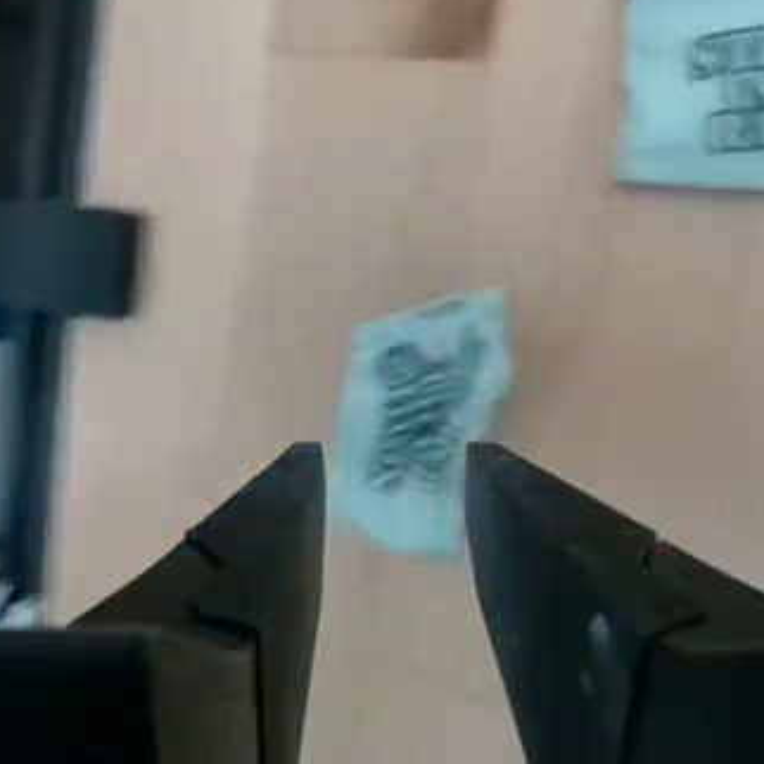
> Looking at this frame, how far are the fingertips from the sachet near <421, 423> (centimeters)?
4.0 cm
